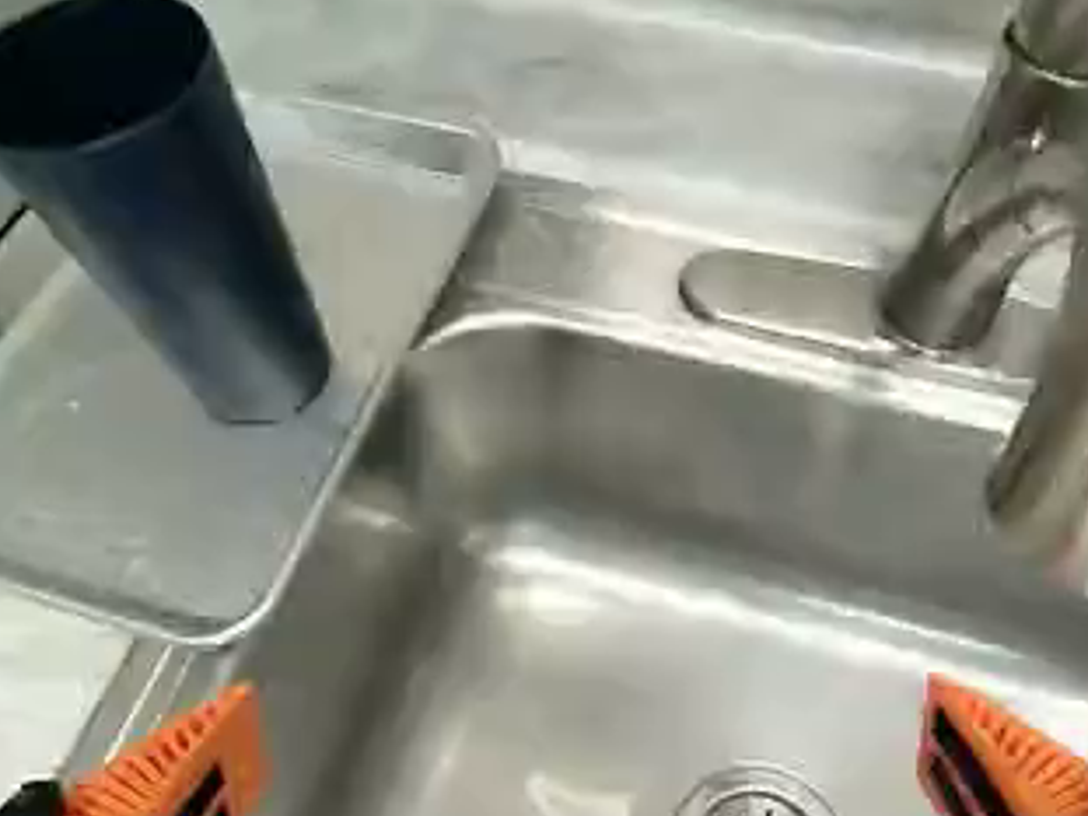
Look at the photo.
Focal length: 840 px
The range from the camera to the metal tray is 411 millimeters.
Measured across, the cup comes to 77 millimeters.
As the crow flies, the metal tray at pixel column 36, row 457 to the cup at pixel column 99, row 99 is 179 millimeters.
